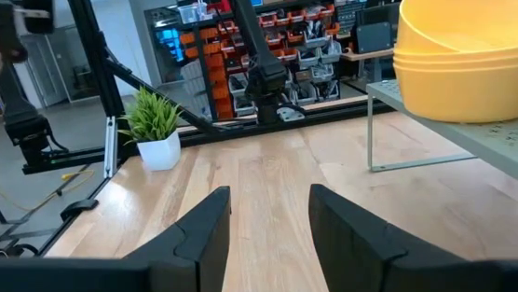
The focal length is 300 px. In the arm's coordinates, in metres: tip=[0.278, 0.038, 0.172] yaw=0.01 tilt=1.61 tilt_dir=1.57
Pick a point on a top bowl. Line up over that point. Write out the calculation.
Top bowl: pixel (458, 18)
Going straight down, the gripper lands: below the image
Error right in the image ≈ 0.206 m
Error up in the image ≈ 0.203 m
Image right, in the arm's axes = (cos(yaw), sin(yaw)) = (cos(0.01), sin(0.01)) = (1.000, 0.010)
Image up, in the arm's axes = (-sin(yaw), cos(yaw)) = (-0.010, 1.000)
Move = error right × image right + error up × image up = 0.206 × (1.000, 0.010) + 0.203 × (-0.010, 1.000) = (0.204, 0.205) m
Target = tip + move = (0.278, 0.038) + (0.204, 0.205) = (0.482, 0.243) m
Length of the move = √(0.204² + 0.205²) = 0.289 m
Lined up already (within 0.02 m)? 0.289 ≥ 0.02, so no
